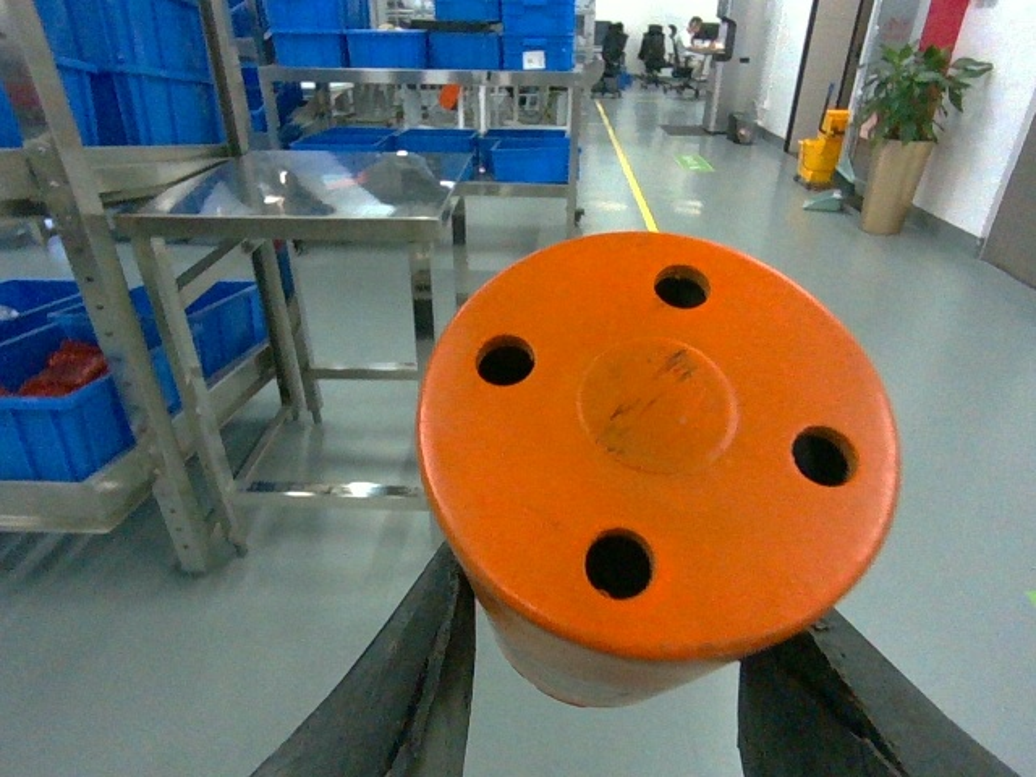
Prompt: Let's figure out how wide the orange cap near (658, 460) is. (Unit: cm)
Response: 4.7 cm.

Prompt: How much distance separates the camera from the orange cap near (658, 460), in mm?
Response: 63 mm.

